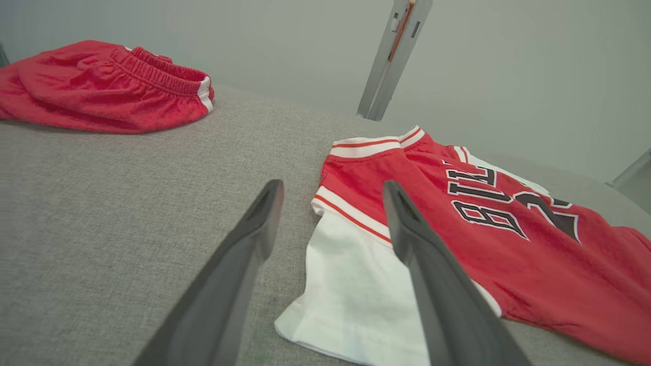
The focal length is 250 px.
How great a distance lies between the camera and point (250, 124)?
29.4 centimetres

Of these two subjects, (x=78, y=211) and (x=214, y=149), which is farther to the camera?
(x=214, y=149)

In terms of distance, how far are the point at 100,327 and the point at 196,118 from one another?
20.6 centimetres

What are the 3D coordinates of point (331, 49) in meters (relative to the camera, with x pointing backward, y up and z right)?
(-0.609, 0.309, 0.016)

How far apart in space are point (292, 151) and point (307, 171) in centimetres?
3.4

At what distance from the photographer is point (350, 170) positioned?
9.28 inches

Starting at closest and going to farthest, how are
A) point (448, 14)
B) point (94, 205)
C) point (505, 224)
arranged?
point (94, 205) → point (505, 224) → point (448, 14)

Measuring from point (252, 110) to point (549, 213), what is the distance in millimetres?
356

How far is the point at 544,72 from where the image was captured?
628mm

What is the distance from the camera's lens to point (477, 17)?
0.551 meters

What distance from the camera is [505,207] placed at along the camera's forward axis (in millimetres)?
236

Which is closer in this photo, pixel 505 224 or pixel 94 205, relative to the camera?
pixel 94 205

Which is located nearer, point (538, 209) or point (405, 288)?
point (405, 288)

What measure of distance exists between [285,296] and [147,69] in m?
0.236

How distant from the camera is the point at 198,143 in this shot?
244mm

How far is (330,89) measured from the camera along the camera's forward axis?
26.55 inches

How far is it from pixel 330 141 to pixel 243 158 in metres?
0.111

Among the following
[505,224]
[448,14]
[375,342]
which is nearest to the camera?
[375,342]

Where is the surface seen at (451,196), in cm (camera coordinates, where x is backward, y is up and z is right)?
(-24.3, -2.2, 12.5)

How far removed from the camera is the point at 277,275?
165 mm

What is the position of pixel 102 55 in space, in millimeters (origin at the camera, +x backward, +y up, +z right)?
(-298, 149, -279)

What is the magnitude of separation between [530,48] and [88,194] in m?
0.860

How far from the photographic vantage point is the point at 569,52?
59.4 centimetres
